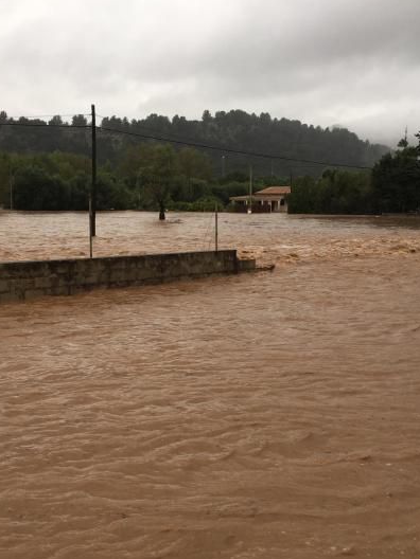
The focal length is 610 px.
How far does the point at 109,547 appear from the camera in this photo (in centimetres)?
346

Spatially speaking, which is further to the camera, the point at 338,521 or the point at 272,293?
the point at 272,293

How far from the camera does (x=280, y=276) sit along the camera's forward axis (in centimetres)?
1874

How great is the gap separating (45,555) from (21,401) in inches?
113

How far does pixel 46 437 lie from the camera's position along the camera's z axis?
5096mm

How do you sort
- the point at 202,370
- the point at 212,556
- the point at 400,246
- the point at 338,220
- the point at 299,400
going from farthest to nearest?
the point at 338,220
the point at 400,246
the point at 202,370
the point at 299,400
the point at 212,556

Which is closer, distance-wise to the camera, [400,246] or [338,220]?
[400,246]

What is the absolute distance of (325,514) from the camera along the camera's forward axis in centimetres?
389

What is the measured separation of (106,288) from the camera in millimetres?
14875

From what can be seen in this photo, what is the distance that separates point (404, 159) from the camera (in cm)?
8070

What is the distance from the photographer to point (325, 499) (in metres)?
4.08

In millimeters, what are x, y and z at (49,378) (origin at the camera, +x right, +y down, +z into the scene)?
(-1861, 1148, 6958)

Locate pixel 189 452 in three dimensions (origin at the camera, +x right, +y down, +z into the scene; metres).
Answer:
(-0.17, 1.38, 4.82)

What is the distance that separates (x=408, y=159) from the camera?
80918mm

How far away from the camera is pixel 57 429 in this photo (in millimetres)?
5298

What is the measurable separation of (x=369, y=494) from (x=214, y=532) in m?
1.17

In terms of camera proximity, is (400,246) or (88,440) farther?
(400,246)

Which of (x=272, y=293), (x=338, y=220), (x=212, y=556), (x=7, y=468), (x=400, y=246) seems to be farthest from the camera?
(x=338, y=220)

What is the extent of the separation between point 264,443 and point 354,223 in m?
60.5

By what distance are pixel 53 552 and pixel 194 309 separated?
9.02m

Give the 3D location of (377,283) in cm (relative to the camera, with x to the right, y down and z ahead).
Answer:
(471, 11, 1740)

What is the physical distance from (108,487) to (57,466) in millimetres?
556

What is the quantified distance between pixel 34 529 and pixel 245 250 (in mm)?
25208
